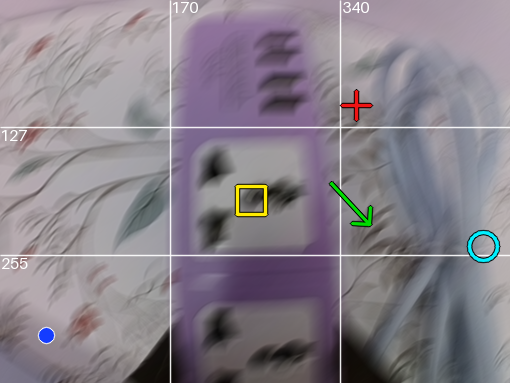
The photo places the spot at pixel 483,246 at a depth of 0.077 m.
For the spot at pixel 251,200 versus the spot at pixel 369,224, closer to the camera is the spot at pixel 251,200.
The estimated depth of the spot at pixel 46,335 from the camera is 0.091 m.
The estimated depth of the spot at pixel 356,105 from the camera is 0.126 m.
